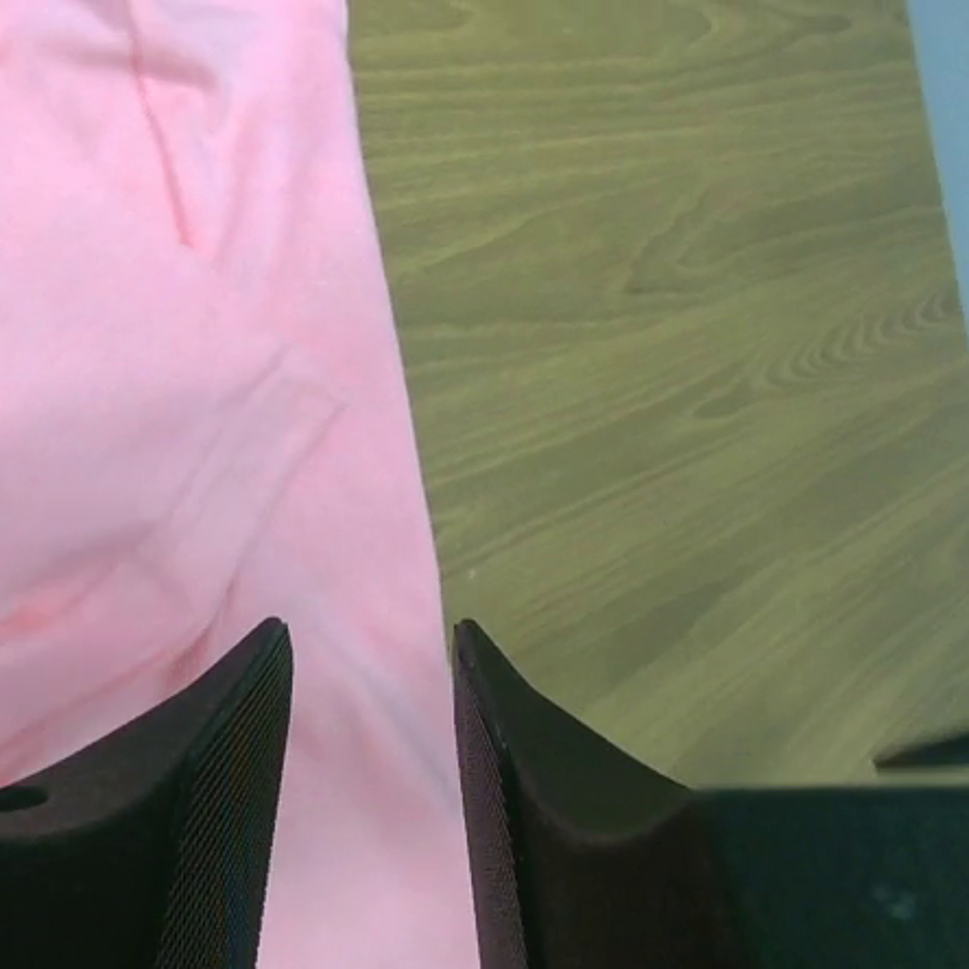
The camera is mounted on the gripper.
Relative to the gripper, the pink cloth at (27, 328) is on the left.
Counting only the direction the gripper points, the pink cloth at (27, 328) is ahead of the jaw tips by 0.092 m.
